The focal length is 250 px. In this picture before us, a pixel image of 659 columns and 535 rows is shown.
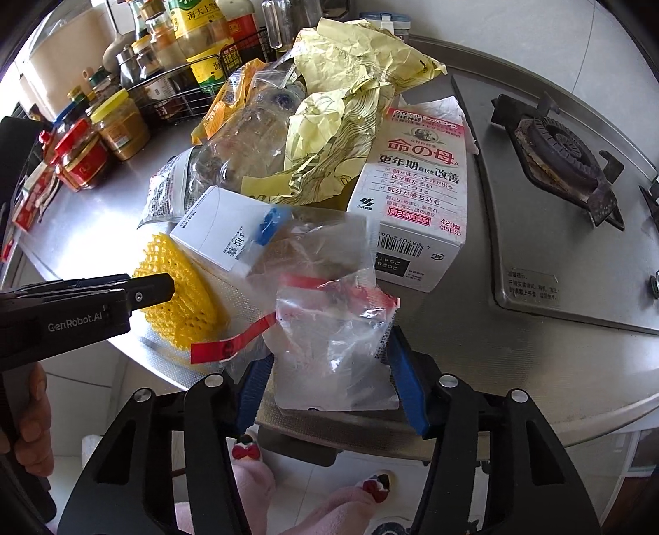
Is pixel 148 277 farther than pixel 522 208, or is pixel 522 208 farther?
pixel 522 208

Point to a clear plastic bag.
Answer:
[333, 329]

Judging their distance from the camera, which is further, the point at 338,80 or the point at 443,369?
the point at 338,80

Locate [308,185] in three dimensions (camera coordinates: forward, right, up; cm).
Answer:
(14.8, -1.3, 5.2)

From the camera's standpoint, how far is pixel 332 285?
0.105m

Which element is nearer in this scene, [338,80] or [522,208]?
[522,208]

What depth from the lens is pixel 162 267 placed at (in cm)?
14.0

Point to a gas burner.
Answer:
(560, 152)

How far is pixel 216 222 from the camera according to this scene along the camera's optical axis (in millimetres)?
135

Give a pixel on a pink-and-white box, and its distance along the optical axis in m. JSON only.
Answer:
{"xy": [416, 193], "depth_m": 0.112}

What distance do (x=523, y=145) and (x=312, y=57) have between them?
0.828 ft

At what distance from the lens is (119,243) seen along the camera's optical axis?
7.94 inches

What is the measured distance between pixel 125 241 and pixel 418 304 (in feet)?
0.913

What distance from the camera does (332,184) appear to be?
0.147m

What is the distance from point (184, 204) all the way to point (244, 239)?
0.095 meters

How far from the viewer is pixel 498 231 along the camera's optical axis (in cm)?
15.5

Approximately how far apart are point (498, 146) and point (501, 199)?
0.087 meters

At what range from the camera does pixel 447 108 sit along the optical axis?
15.8 centimetres

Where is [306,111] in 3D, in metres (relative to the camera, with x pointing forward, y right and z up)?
(0.153, -0.016, 0.112)

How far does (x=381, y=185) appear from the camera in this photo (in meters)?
0.116
